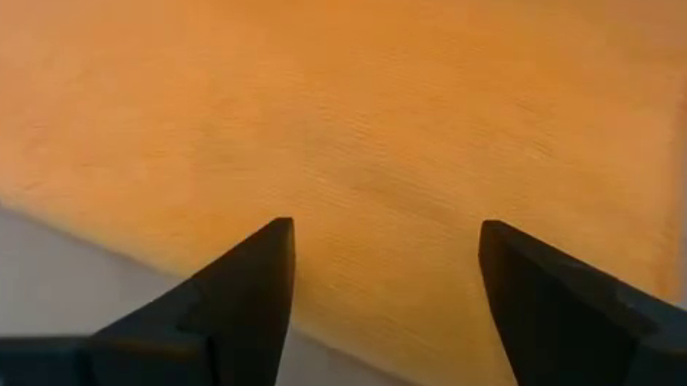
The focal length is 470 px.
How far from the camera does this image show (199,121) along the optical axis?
0.469ft

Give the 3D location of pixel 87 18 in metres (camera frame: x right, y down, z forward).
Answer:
(-0.086, -0.059, 0.157)

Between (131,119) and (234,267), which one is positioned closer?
(234,267)

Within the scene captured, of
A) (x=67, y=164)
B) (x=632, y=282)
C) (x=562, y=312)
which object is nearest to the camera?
(x=562, y=312)

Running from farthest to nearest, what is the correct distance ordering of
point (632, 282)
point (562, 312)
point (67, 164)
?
point (67, 164), point (632, 282), point (562, 312)

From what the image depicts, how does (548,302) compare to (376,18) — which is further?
(376,18)

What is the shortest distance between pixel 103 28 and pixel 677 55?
0.596 feet

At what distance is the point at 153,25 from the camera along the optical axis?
0.155 meters

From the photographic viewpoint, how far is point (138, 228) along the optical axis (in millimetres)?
133

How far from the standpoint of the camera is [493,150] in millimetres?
132

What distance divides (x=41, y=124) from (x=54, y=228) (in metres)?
0.035

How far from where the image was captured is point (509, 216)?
0.416 ft

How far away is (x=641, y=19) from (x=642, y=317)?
4.63 inches

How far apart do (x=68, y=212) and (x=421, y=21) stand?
12.1 centimetres

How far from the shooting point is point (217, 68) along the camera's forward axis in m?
0.148

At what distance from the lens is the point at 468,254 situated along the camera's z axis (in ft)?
0.410

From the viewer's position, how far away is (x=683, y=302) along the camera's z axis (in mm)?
118

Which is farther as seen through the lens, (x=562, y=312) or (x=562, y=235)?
(x=562, y=235)

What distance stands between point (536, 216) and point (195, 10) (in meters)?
0.125

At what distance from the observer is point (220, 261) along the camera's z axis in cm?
8.2

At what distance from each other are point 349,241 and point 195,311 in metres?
0.066

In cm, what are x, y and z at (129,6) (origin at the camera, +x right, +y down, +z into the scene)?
(-7.3, -6.3, 15.8)

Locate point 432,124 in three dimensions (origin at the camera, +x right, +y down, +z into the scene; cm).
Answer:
(2.6, -2.0, 13.6)
